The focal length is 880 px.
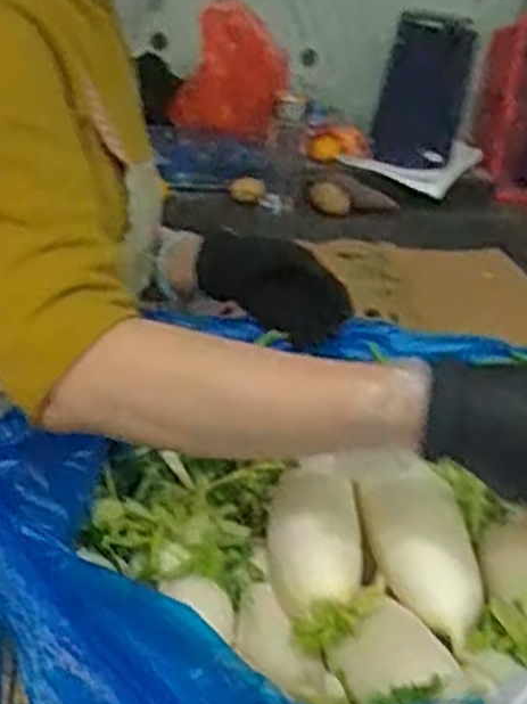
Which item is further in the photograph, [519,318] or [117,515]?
[519,318]

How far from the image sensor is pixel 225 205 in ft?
5.17

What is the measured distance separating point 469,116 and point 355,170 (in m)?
0.27

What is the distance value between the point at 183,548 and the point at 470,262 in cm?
82.8

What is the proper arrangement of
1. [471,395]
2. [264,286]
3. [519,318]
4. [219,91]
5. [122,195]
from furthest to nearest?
[219,91] → [519,318] → [264,286] → [122,195] → [471,395]

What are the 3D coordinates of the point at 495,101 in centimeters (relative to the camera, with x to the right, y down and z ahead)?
(43.7, -46.9, 176.6)

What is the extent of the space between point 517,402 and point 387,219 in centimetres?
118.8

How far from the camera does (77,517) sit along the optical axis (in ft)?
2.04

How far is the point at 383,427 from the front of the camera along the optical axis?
48.5cm

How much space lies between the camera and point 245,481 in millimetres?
679

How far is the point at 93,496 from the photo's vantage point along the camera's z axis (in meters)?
0.64

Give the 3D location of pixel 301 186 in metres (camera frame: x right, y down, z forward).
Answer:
(0.063, -0.284, 1.575)

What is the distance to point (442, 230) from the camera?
5.495 feet

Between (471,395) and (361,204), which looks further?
(361,204)

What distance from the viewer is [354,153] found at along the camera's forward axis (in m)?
1.65

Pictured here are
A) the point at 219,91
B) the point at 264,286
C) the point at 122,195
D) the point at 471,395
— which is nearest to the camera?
the point at 471,395

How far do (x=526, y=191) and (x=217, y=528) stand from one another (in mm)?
1333

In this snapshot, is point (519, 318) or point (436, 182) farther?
point (436, 182)

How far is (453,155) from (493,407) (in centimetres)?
129.5

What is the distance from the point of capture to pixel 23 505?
0.58 m

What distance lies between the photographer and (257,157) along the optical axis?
1.57 m

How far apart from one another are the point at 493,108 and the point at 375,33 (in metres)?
0.33

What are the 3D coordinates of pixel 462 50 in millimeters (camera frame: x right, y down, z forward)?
(345, -522, 1633)
